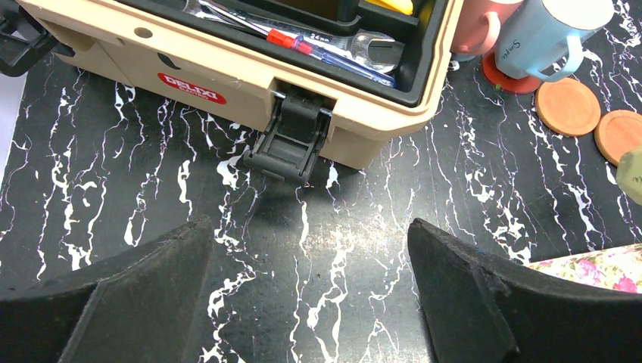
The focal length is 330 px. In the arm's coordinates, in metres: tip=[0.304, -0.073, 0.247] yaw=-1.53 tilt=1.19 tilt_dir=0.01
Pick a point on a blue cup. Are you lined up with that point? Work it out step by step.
Blue cup: at (549, 26)
Spot straight below the gripper: (296, 262)
Gap right in the image ~ 0.273 m
Gap up in the image ~ 0.248 m
Image right, in the arm's axes = (cos(yaw), sin(yaw)) = (cos(-1.53), sin(-1.53)) = (0.041, -0.999)
Image up, in the arm's axes = (-sin(yaw), cos(yaw)) = (0.999, 0.041)
Move = gap right * image right + gap up * image up = 0.273 * (0.041, -0.999) + 0.248 * (0.999, 0.041) = (0.259, -0.263) m
Goal = tip + move = (0.304, -0.073) + (0.259, -0.263) = (0.563, -0.336) m
Distance to move = sqrt(0.259**2 + (-0.263)**2) = 0.369 m
Lined up (within 0.02 m)? 0.369 >= 0.02, so no
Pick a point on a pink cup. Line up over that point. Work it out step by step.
Pink cup: at (478, 32)
Spot straight below the gripper: (296, 262)
Gap right in the image ~ 0.211 m
Gap up in the image ~ 0.265 m
Image right, in the arm's axes = (cos(yaw), sin(yaw)) = (cos(-1.53), sin(-1.53)) = (0.041, -0.999)
Image up, in the arm's axes = (-sin(yaw), cos(yaw)) = (0.999, 0.041)
Move = gap right * image right + gap up * image up = 0.211 * (0.041, -0.999) + 0.265 * (0.999, 0.041) = (0.273, -0.200) m
Goal = tip + move = (0.304, -0.073) + (0.273, -0.200) = (0.577, -0.273) m
Distance to move = sqrt(0.273**2 + (-0.200)**2) = 0.338 m
Lined up before moving (within 0.02 m)? 0.338 >= 0.02, so no
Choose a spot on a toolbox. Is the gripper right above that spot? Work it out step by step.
Toolbox: at (326, 113)
Spot straight below the gripper: (296, 262)
Gap right in the image ~ 0.017 m
Gap up in the image ~ 0.100 m
Image right, in the arm's axes = (cos(yaw), sin(yaw)) = (cos(-1.53), sin(-1.53)) = (0.041, -0.999)
Image up, in the arm's axes = (-sin(yaw), cos(yaw)) = (0.999, 0.041)
Move = gap right * image right + gap up * image up = 0.017 * (0.041, -0.999) + 0.100 * (0.999, 0.041) = (0.101, -0.013) m
Goal = tip + move = (0.304, -0.073) + (0.101, -0.013) = (0.405, -0.086) m
Distance to move = sqrt(0.101**2 + (-0.013)**2) = 0.102 m
Lined up (within 0.02 m)? 0.102 >= 0.02, so no
